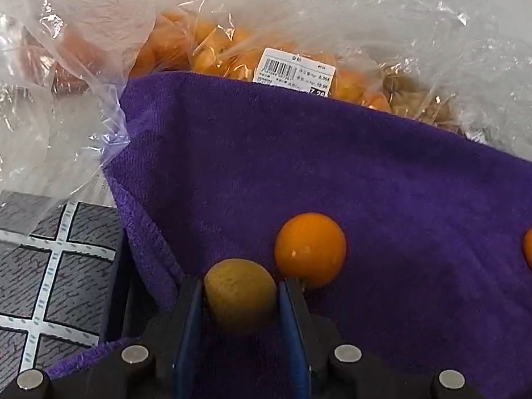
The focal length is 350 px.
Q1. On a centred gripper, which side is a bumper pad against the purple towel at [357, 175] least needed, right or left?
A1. left

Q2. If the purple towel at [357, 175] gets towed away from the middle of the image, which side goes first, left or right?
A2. right

